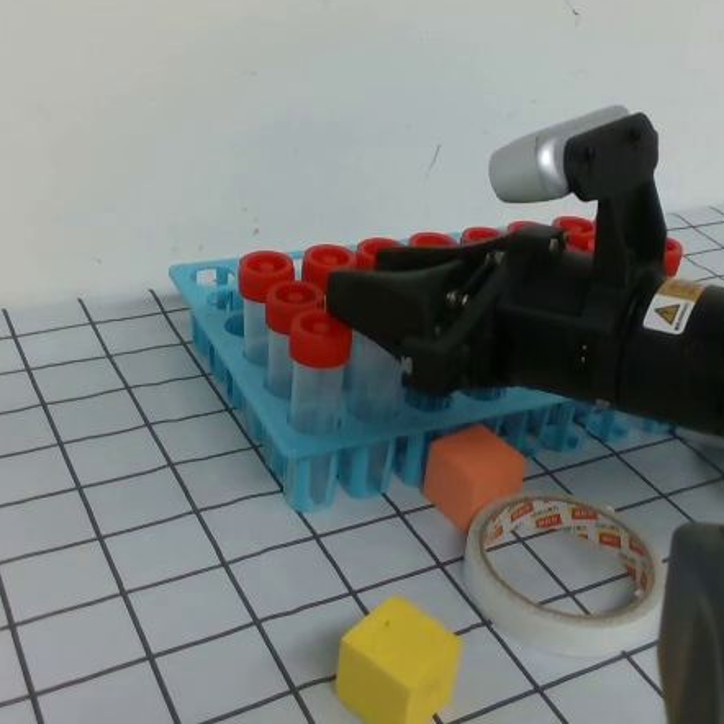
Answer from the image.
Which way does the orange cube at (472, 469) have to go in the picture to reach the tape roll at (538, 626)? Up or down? Down.
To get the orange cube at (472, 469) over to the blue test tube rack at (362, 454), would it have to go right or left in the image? Left.
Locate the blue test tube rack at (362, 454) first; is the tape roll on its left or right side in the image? Right.
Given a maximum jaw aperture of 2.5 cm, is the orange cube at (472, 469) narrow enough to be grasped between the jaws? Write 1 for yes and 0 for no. 0
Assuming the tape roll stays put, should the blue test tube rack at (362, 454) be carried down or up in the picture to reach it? Down.
